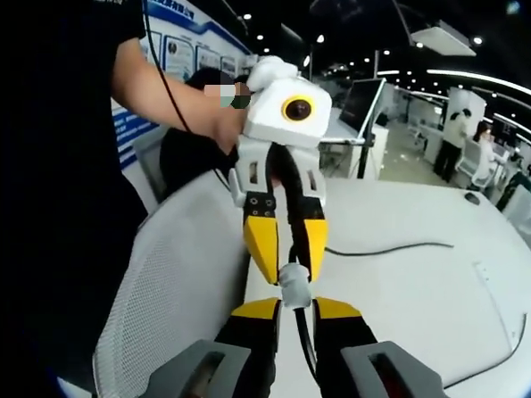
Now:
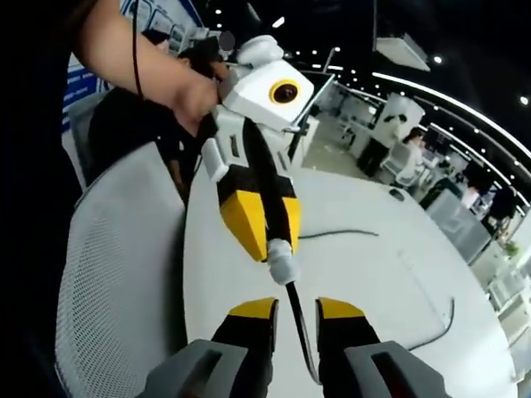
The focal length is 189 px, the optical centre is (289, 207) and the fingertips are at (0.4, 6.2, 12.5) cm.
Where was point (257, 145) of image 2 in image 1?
[282, 168]
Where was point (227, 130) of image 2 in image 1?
[248, 158]
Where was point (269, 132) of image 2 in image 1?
[300, 152]
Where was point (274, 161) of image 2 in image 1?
[301, 182]
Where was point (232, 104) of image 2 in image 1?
[250, 132]
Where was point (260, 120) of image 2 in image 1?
[285, 142]
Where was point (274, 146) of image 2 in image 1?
[304, 166]
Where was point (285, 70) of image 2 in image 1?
[292, 86]
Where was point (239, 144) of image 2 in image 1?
[260, 170]
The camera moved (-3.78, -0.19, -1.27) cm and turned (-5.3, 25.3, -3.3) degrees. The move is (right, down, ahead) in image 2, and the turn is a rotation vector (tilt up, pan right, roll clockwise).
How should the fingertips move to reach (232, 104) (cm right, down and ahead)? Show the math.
Same point in image 1: (250, 132)
Lens distortion: too large to triangulate
Depth by eye ≈ 13.6 cm
Right of the camera ≈ -4.8 cm
Down from the camera ≈ -8.6 cm
Offset = (right, down, depth) - fingertips = (-4.8, -8.6, 13.6) - (0.4, 6.2, 12.5) = (-5.2, -14.8, 1.1) cm
Between the fingers? no
